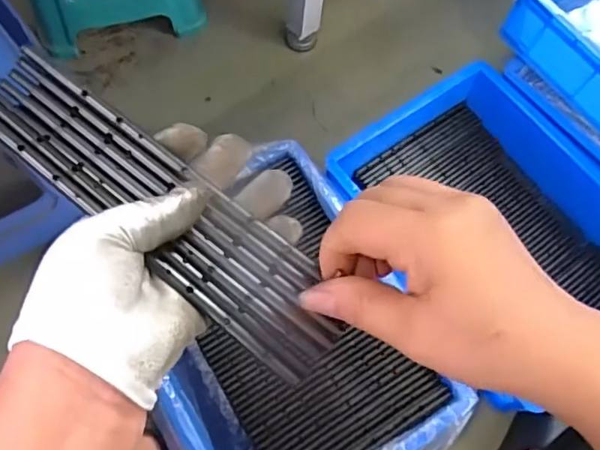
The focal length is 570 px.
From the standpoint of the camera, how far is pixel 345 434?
671 mm

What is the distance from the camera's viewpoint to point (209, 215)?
0.300 metres

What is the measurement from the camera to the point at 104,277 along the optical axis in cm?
24.6

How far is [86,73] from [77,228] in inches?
28.40

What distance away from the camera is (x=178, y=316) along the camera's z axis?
0.902ft

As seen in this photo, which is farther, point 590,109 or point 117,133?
point 590,109

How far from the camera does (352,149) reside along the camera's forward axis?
31.74 inches

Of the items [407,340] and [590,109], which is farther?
[590,109]

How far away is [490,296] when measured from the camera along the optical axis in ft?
0.772

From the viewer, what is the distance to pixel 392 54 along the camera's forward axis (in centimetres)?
105.8

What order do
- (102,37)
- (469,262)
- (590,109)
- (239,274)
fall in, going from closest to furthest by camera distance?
(469,262)
(239,274)
(590,109)
(102,37)

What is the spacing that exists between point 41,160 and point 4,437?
0.436 ft

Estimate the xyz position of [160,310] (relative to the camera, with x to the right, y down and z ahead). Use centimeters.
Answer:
(-6.7, 4.0, 27.3)

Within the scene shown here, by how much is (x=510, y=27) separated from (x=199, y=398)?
2.280 ft

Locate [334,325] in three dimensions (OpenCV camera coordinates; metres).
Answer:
(0.018, 0.051, 0.295)

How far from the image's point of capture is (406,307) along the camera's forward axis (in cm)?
25.5

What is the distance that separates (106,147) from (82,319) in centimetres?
10.2

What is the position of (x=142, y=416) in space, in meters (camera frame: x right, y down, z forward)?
(-0.070, 0.084, 0.256)

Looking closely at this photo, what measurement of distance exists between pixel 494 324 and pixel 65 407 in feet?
0.584

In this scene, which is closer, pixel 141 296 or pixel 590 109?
pixel 141 296

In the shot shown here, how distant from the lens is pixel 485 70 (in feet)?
2.882

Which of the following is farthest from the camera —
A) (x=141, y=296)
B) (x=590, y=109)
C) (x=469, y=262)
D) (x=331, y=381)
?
(x=590, y=109)

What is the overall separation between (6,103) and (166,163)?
9.0 centimetres
